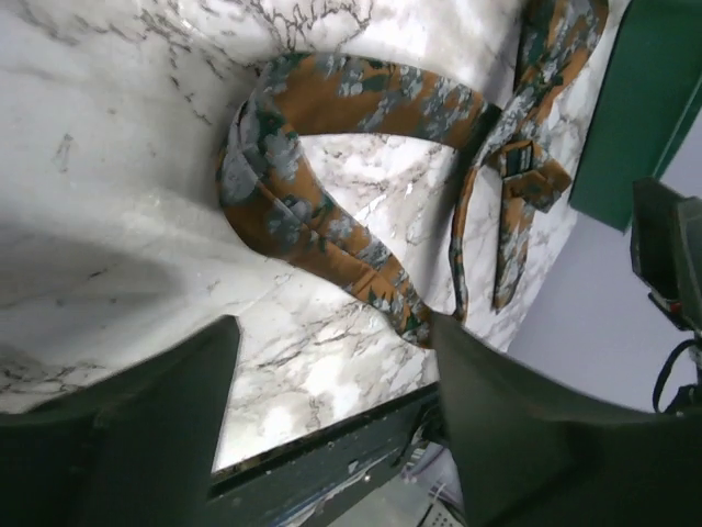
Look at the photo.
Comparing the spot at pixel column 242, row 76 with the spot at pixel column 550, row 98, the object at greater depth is the spot at pixel column 550, row 98.
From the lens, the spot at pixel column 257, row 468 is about 26.7 cm away.
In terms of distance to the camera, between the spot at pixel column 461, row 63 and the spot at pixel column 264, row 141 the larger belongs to the spot at pixel column 461, row 63.
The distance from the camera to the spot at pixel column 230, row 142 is 12.4 cm.
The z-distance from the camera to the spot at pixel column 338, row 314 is 25.0 cm.
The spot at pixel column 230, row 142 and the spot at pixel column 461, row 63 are 15.5 cm apart.
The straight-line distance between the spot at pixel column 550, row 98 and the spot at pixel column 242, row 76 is 20.5 cm.
